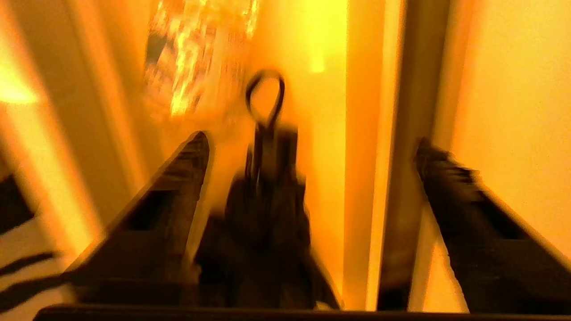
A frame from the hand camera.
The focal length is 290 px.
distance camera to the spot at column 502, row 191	20.7 centimeters.
